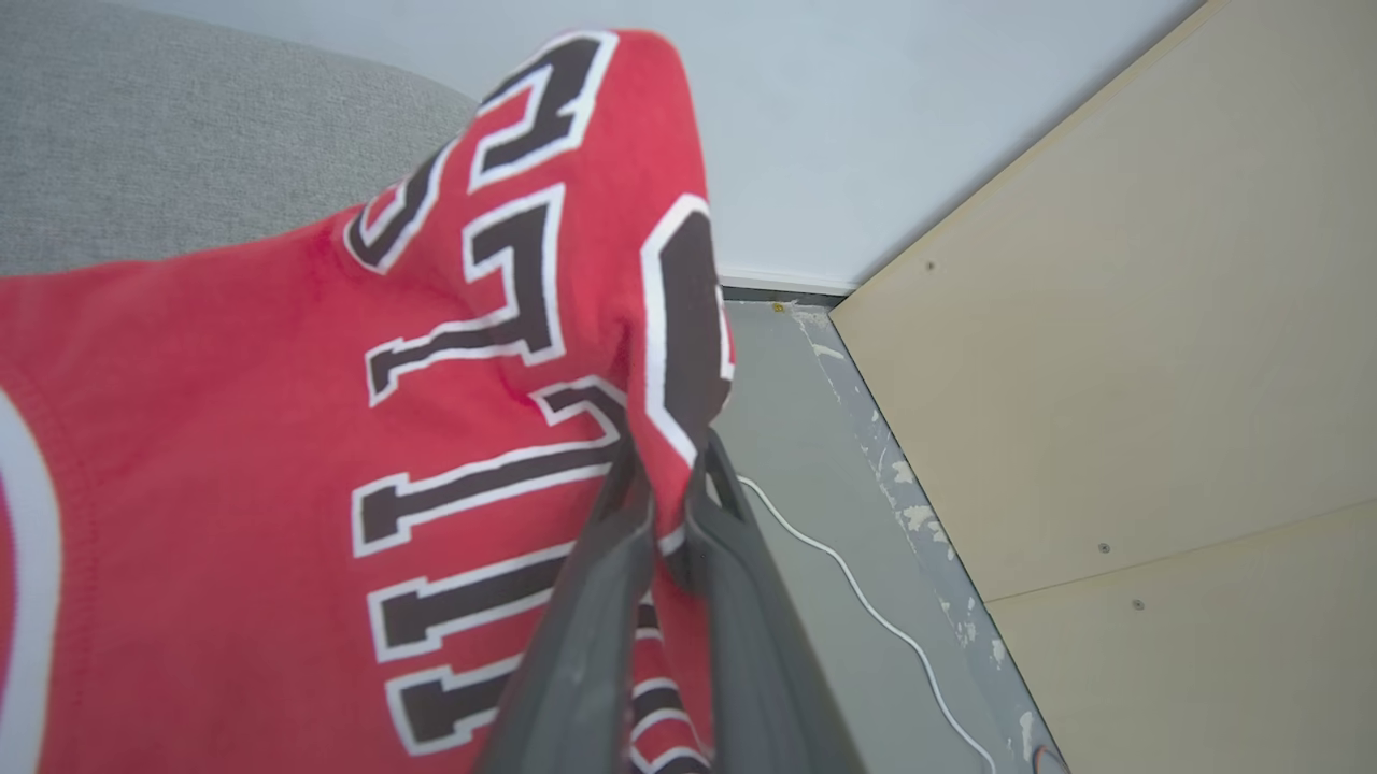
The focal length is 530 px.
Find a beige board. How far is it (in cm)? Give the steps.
Position in the image: (1111, 342)
Opposite edges: (1089, 103), (1206, 545)
Span in pixels = √((1206 − 1089)² + (545 − 103)²) = 457 px
Physical span ≈ 56.2 cm
Depth = focal length × physical span / span in pixels = 530 × 56.2 / 457 = 65.2 cm
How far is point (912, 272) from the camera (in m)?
0.843
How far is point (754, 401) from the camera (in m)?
0.800
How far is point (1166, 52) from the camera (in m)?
0.553
